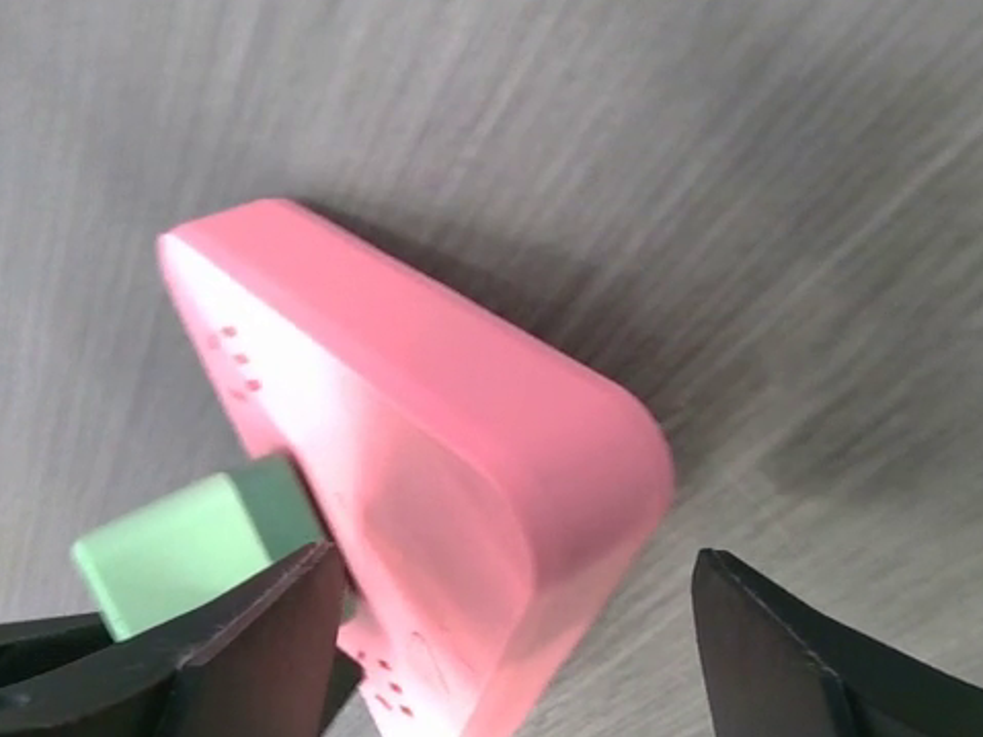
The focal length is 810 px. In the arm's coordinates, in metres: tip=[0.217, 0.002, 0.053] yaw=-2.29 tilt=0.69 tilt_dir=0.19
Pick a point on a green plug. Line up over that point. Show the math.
Green plug: at (175, 551)
Spot straight below the gripper: (513, 557)
Gap right in the picture ≈ -0.063 m
Gap up in the picture ≈ -0.006 m
Picture right, in the arm's axes = (cos(yaw), sin(yaw)) = (cos(-2.29), sin(-2.29)) = (-0.659, -0.752)
Picture up, in the arm's axes = (-sin(yaw), cos(yaw)) = (0.752, -0.659)
Move = gap right × picture right + gap up × picture up = -0.063 × (-0.659, -0.752) + (-0.006) × (0.752, -0.659) = (0.037, 0.051) m
Target = tip + move = (0.217, 0.002) + (0.037, 0.051) = (0.254, 0.053) m
Length of the move = √(0.037² + 0.051²) = 0.063 m
Lined up before the move (within 0.02 m)? 0.063 ≥ 0.02, so no
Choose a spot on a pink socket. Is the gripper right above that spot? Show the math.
Pink socket: at (423, 421)
Spot straight below the gripper: (513, 557)
Gap right in the picture ≈ -0.007 m
Gap up in the picture ≈ 0.031 m
Picture right, in the arm's axes = (cos(yaw), sin(yaw)) = (cos(-2.29), sin(-2.29)) = (-0.659, -0.752)
Picture up, in the arm's axes = (-sin(yaw), cos(yaw)) = (0.752, -0.659)
Move = gap right × picture right + gap up × picture up = -0.007 × (-0.659, -0.752) + 0.031 × (0.752, -0.659) = (0.028, -0.015) m
Target = tip + move = (0.217, 0.002) + (0.028, -0.015) = (0.245, -0.013) m
Length of the move = √(0.028² + (-0.015)²) = 0.032 m
Lined up (within 0.02 m)? 0.032 ≥ 0.02, so no
